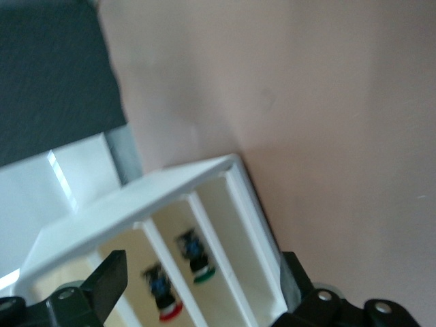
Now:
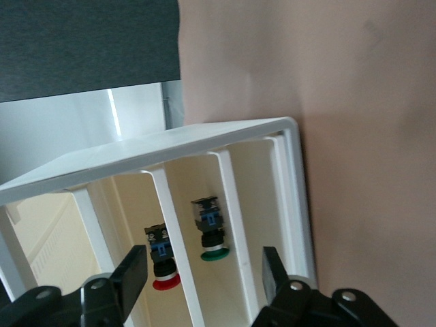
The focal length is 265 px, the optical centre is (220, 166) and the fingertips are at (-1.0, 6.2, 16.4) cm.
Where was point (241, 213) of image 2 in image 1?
[217, 236]
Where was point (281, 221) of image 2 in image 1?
[249, 235]
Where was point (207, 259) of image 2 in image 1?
[199, 281]
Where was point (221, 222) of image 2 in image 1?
[202, 248]
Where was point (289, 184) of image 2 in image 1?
[247, 204]
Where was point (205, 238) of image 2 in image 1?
[193, 266]
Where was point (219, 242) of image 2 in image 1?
[203, 265]
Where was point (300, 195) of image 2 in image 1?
[257, 211]
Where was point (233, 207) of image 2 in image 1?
[209, 233]
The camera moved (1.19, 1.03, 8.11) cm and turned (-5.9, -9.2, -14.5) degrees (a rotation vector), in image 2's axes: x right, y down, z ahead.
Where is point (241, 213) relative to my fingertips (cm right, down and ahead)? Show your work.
Match in image 1: (217, 236)
Lens distortion: small
With the camera's turn undone = (217, 236) rotated by (5.9, 9.2, 14.5) degrees = (245, 210)
Parallax in x = 245 − 241 = 4 px, too small to triangulate
Estimated depth ≈ 29.5 cm
Right of the camera = (x − centre x) × depth / focal length = (241 − 220) × 29.5 / 265 = 2.3 cm
Down from the camera = (y − centre y) × depth / focal length = (213 − 166) × 29.5 / 265 = 5.2 cm
From the fingertips = (right, down, depth) − fingertips = (2.3, 5.2, 29.5) − (-1.0, 6.2, 16.4) = (3.3, -1.0, 13.1) cm
Between the fingers? no
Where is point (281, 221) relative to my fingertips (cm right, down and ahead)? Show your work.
Match in image 1: (249, 235)
Lens distortion: small
With the camera's turn undone = (249, 235) rotated by (5.9, 9.2, 14.5) degrees = (276, 219)
Parallax in x = 276 − 281 = -5 px, too small to triangulate
Estimated depth ≈ 33.4 cm
Right of the camera = (x − centre x) × depth / focal length = (281 − 220) × 33.4 / 265 = 7.7 cm
Down from the camera = (y − centre y) × depth / focal length = (221 − 166) × 33.4 / 265 = 6.9 cm
From the fingertips = (right, down, depth) − fingertips = (7.7, 6.9, 33.4) − (-1.0, 6.2, 16.4) = (8.7, 0.7, 17.0) cm
Between the fingers? no
